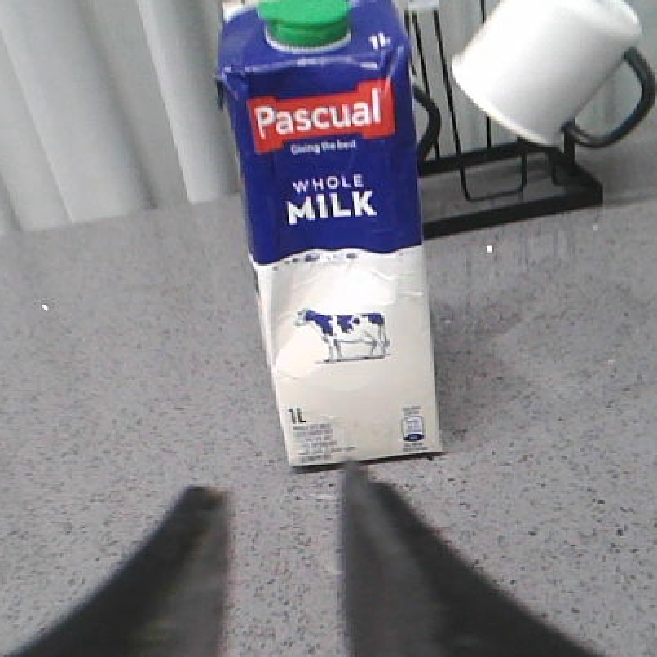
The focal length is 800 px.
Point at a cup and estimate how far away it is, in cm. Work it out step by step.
Position in the image: (543, 54)
Edges: (454, 72), (652, 72)
Size in the image = 652 − 454 = 198 px
Real size ≈ 12.2 cm
Distance from the camera = focal length × real size / size in the image = 800 × 12.2 / 198 = 49.3 cm
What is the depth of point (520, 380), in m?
0.420
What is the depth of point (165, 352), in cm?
52.0
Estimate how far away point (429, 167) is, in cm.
67.2
